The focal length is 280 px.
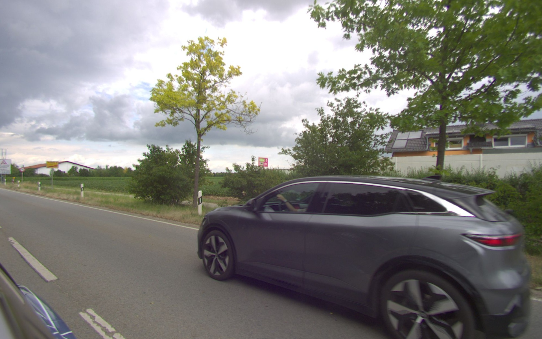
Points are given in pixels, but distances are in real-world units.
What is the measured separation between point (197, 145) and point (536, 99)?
418 inches

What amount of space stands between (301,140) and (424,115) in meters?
3.45

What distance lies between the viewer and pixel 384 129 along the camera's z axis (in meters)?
6.69

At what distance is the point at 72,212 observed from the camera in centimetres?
1225

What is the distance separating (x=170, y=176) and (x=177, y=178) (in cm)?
40

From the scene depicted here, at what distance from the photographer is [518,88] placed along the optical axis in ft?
18.2

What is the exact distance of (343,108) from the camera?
30.8ft

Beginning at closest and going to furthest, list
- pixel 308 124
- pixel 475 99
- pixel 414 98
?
pixel 475 99 → pixel 414 98 → pixel 308 124

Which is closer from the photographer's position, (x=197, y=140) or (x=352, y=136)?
(x=352, y=136)

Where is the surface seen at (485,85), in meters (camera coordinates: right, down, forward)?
(4.20, -1.54, 5.41)

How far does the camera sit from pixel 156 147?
12.7m

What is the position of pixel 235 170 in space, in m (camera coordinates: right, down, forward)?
(-1.17, 0.07, 10.36)

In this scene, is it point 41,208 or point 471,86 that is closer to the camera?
point 471,86

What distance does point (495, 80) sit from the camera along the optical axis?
17.2 feet

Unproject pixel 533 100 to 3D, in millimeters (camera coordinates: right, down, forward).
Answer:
(5337, -1320, 5637)

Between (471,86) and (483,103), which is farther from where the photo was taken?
(471,86)

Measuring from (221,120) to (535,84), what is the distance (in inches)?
479

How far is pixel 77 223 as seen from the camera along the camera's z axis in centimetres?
914

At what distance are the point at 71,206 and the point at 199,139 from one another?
28.5 ft

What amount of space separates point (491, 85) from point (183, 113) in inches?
387

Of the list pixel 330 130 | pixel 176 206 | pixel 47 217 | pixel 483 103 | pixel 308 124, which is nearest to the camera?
pixel 483 103

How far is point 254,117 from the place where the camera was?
38.3ft

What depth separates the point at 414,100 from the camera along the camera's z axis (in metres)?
6.36
